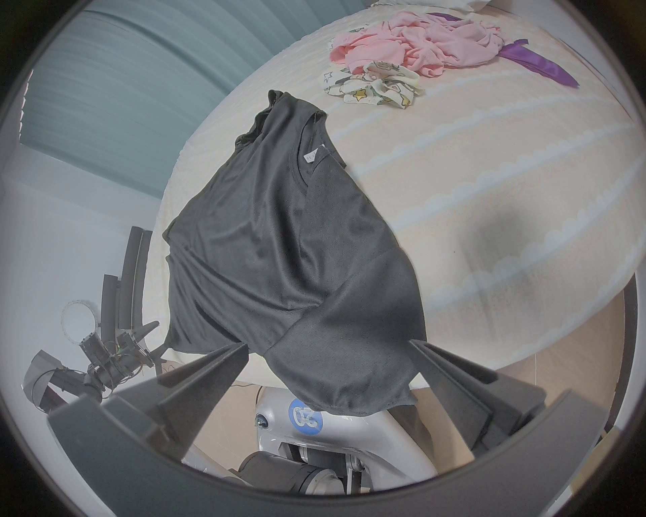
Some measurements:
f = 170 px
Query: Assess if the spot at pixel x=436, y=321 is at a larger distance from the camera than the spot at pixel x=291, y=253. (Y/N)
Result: N
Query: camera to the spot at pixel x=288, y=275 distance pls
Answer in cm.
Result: ~18.4 centimeters
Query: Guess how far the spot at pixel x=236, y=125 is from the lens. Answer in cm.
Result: ~42.7 centimeters
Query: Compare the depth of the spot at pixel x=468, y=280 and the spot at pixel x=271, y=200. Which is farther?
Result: the spot at pixel x=271, y=200
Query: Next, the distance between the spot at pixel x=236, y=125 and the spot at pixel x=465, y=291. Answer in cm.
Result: ~66.4 centimeters
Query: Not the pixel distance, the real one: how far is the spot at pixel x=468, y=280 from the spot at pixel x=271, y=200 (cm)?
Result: ~23.0 centimeters
